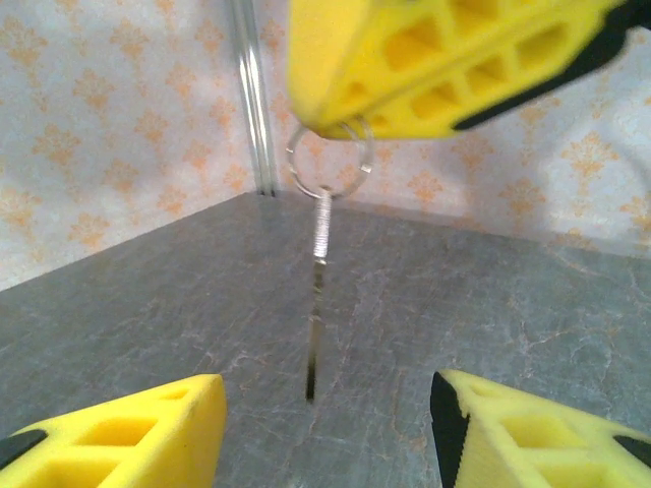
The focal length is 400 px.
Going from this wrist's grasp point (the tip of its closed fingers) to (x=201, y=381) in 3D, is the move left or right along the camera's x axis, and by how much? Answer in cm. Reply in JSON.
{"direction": "left", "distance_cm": 2.6}

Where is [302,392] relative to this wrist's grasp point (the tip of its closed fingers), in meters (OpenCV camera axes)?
(-0.015, 0.079, 0.212)

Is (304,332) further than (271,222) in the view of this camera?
No

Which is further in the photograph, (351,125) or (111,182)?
(111,182)

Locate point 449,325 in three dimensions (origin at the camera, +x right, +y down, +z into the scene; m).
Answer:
(0.116, 0.073, 0.362)

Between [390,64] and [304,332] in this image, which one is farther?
[304,332]

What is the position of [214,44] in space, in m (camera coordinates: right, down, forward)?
(-0.185, -0.350, 0.693)

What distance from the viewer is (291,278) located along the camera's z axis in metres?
0.471

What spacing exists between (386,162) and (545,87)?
0.578 m

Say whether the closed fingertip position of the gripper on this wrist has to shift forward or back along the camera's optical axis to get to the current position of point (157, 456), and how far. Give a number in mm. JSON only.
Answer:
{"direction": "back", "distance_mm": 32}

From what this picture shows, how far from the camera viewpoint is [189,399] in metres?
0.076

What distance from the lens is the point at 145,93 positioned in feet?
2.014

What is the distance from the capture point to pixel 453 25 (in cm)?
7.2

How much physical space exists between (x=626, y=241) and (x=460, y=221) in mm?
208

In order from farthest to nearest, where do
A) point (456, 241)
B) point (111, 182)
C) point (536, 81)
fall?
1. point (111, 182)
2. point (456, 241)
3. point (536, 81)

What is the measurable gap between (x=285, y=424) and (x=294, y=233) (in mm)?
343

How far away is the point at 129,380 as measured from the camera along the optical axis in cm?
33.5

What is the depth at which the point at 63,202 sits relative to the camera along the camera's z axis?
1.805ft

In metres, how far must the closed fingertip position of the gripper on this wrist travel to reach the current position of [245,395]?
0.236

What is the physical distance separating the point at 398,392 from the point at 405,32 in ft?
0.879

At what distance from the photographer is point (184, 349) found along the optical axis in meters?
0.367

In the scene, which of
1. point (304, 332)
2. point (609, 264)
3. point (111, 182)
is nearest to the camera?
point (304, 332)

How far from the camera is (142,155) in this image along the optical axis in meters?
0.629

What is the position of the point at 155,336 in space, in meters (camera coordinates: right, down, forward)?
(-0.162, 0.089, 0.390)

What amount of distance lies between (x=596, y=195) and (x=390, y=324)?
13.13 inches

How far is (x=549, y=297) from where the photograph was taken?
0.387 metres

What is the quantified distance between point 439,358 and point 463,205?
1.117 ft
